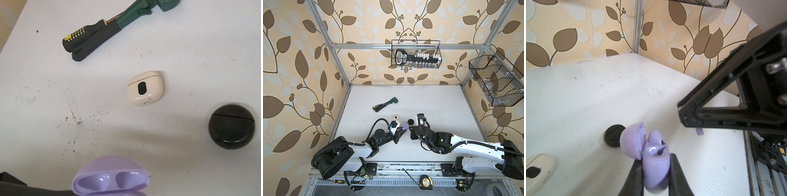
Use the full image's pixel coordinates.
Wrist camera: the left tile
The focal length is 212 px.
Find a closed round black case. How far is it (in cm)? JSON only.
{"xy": [231, 125], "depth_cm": 23.8}
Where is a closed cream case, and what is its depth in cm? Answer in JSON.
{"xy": [145, 89], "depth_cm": 29.7}
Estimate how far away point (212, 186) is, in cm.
24.0
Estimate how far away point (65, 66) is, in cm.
42.6
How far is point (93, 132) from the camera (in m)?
0.335
